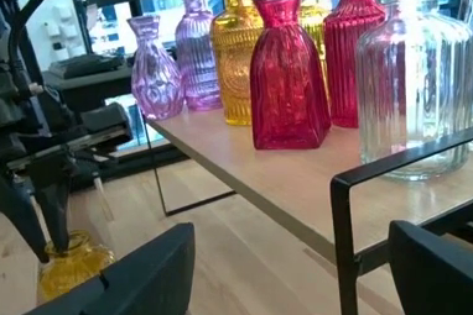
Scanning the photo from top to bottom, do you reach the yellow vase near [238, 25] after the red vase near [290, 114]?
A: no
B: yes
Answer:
A: no
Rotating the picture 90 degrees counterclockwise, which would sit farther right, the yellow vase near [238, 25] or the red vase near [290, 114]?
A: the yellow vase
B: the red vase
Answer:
B: the red vase
